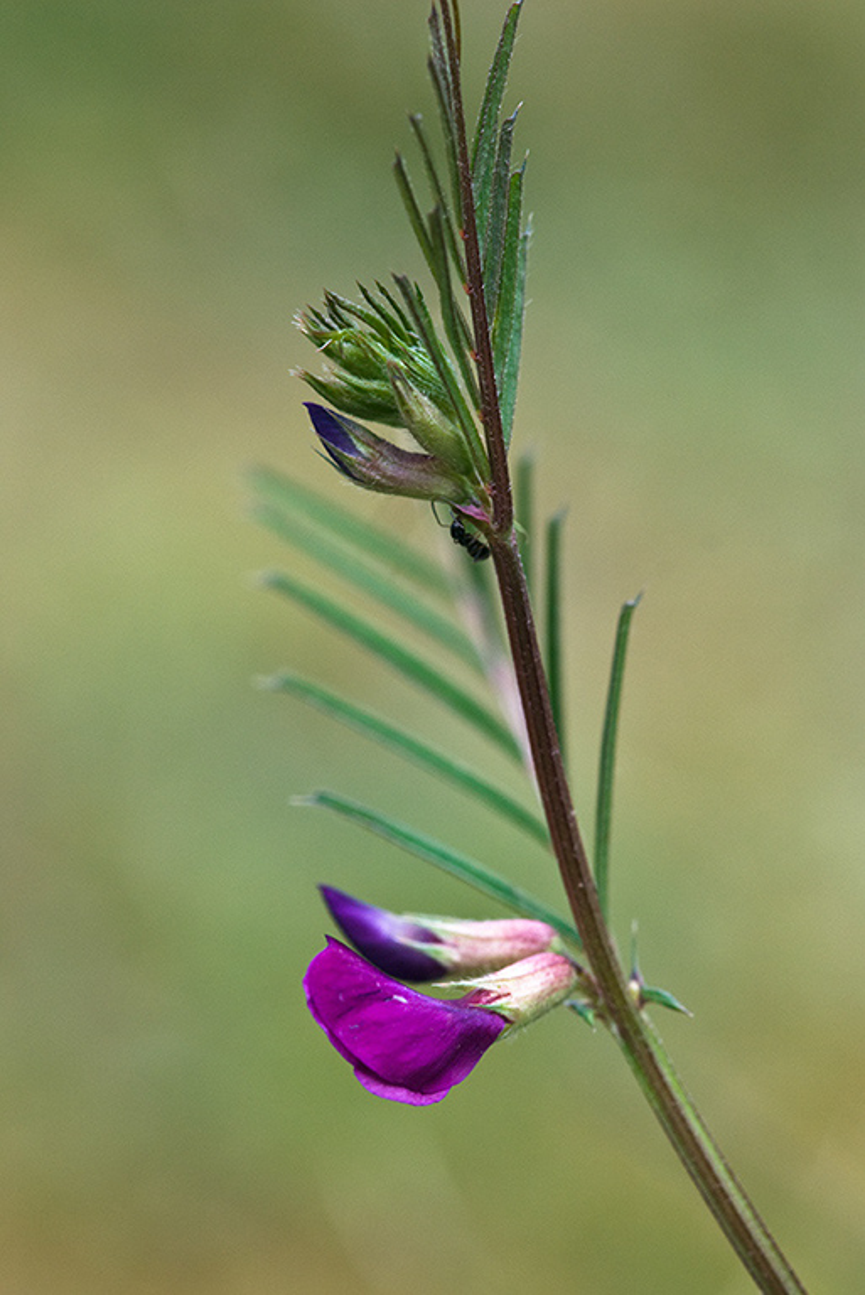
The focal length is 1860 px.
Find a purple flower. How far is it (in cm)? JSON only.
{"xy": [434, 940], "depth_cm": 11.8}
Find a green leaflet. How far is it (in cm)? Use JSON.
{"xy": [609, 752], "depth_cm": 12.6}
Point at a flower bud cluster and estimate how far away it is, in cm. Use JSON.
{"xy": [392, 400], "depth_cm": 10.3}
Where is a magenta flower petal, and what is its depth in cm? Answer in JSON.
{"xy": [395, 1029], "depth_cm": 10.5}
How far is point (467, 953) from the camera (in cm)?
11.6
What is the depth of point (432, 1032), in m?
0.105
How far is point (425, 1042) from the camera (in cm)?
10.5
